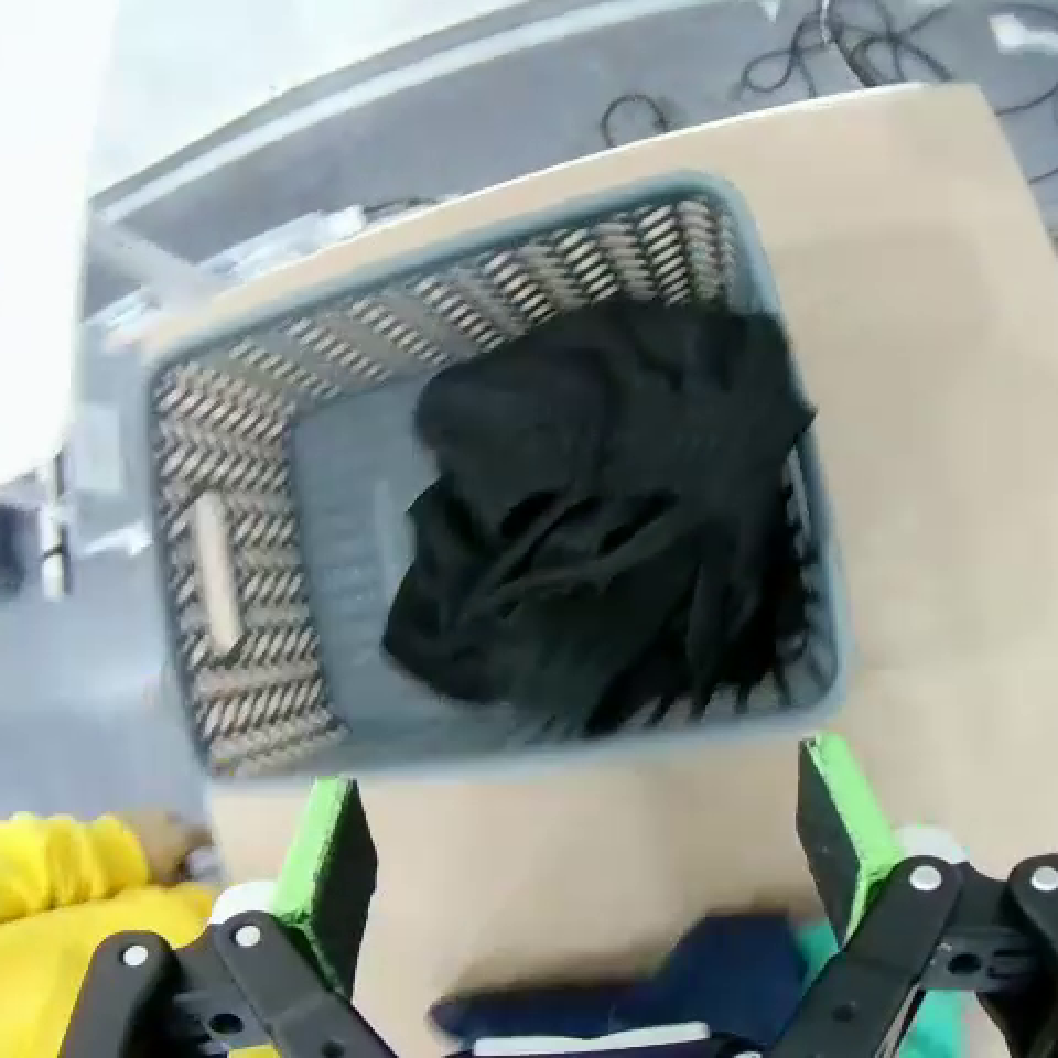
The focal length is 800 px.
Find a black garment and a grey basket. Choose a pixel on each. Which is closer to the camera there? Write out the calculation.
Black garment: at (607, 567), depth ≈ 29.7 cm
Grey basket: at (287, 457), depth ≈ 46.4 cm
Comparison: 29.7 < 46.4
Answer: black garment
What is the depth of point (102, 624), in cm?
160.7
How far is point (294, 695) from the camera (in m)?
0.42
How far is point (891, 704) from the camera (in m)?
0.39
